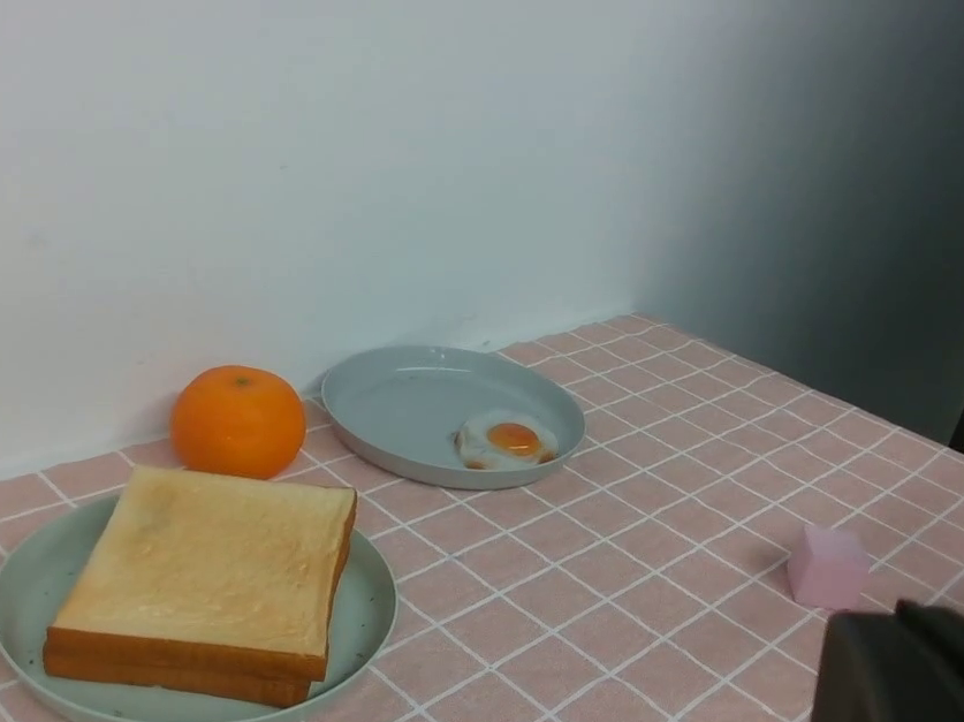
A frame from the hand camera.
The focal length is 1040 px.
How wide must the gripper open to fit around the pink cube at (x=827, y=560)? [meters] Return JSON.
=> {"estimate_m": 0.047}
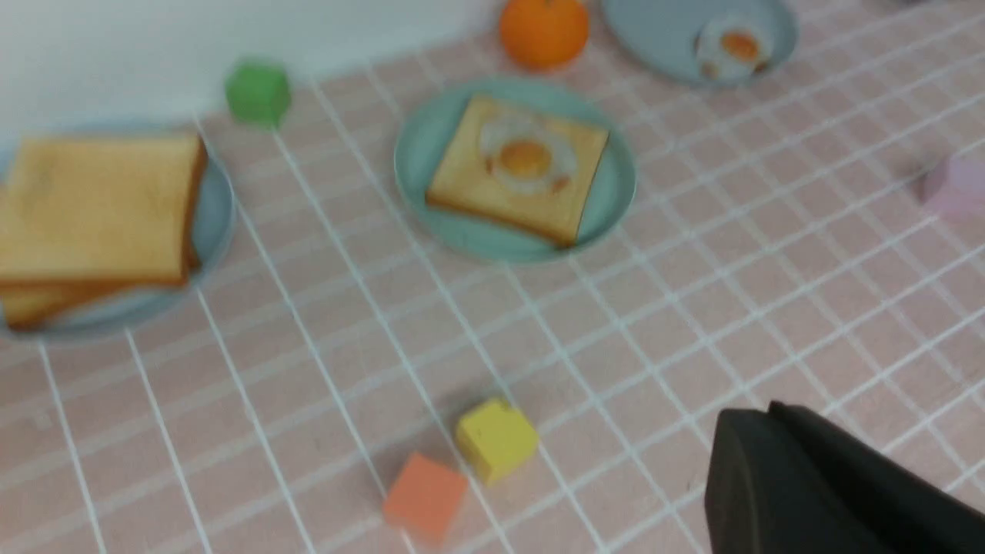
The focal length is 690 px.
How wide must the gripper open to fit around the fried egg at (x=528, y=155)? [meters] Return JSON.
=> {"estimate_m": 0.082}
